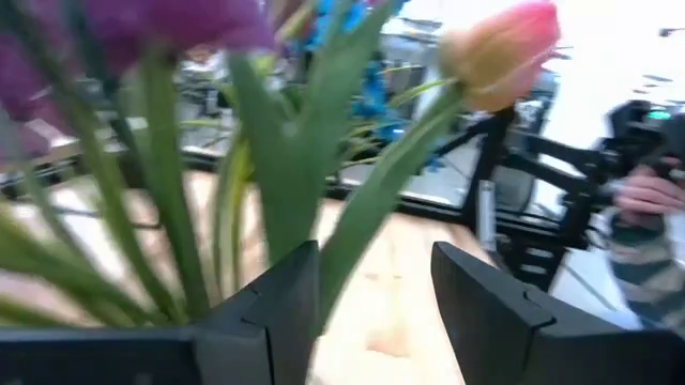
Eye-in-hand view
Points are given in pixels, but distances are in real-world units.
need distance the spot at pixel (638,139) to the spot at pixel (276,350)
approx. 80.8 cm

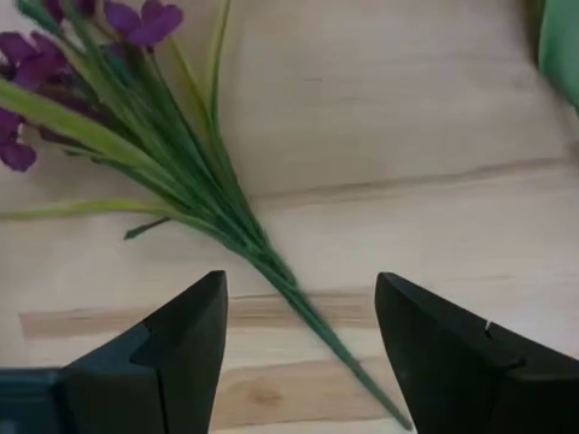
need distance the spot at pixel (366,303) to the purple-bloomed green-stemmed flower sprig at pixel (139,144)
approx. 15.5 cm

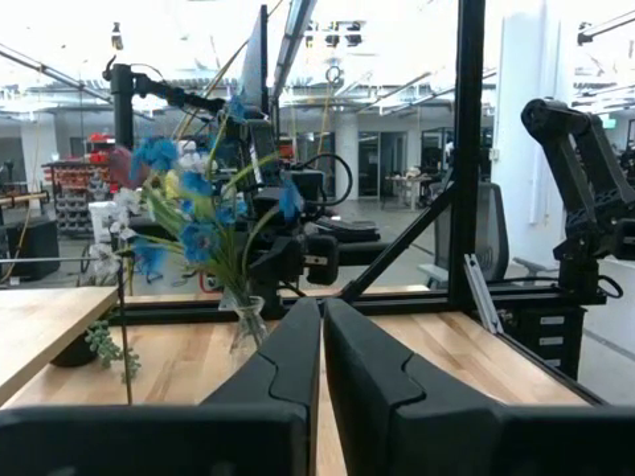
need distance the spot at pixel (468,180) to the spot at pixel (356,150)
approx. 365.0 cm

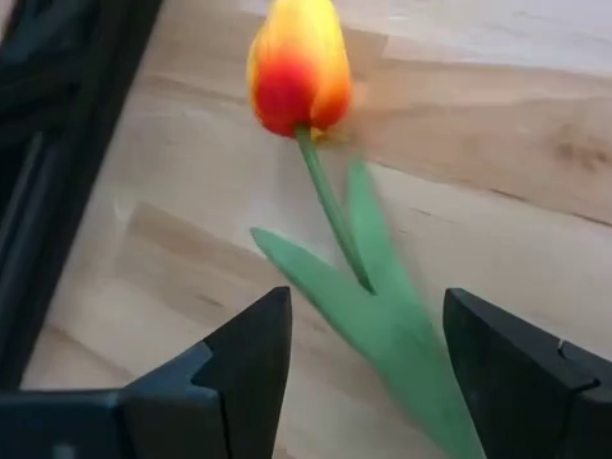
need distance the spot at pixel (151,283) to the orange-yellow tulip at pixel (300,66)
approx. 10.9 cm

